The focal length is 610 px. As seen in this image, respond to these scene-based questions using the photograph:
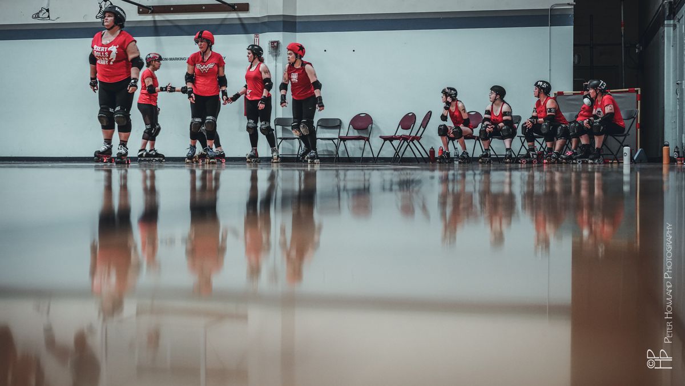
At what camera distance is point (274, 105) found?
13.1 m

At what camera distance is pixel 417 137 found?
12578mm

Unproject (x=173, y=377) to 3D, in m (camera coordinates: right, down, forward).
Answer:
(-0.10, 0.10, 0.35)

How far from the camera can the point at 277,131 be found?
42.9 feet

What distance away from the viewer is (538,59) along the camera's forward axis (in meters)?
12.7

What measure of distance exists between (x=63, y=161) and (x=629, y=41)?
15.0 meters

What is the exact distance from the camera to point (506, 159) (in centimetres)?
1139

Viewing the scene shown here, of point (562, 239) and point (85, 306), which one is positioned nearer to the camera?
point (85, 306)

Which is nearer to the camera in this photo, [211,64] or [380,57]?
[211,64]

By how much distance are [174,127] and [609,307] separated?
13870 millimetres

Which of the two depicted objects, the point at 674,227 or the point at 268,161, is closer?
the point at 674,227

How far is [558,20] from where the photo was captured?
12625mm

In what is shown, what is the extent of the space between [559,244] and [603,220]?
0.40 m

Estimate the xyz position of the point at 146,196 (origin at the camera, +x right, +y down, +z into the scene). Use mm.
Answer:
(-690, 13, 2164)

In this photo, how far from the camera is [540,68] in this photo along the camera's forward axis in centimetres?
1277

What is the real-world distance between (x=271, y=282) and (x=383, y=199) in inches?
56.9

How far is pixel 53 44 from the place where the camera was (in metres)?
14.2

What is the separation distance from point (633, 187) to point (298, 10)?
11.5m

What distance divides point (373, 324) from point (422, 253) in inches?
16.5

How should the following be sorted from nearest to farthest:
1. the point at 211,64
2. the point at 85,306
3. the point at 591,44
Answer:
the point at 85,306
the point at 211,64
the point at 591,44

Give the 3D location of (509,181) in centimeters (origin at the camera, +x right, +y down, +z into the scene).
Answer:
(90, -6, 333)

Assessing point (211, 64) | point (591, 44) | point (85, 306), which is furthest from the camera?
point (591, 44)

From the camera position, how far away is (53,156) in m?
14.4
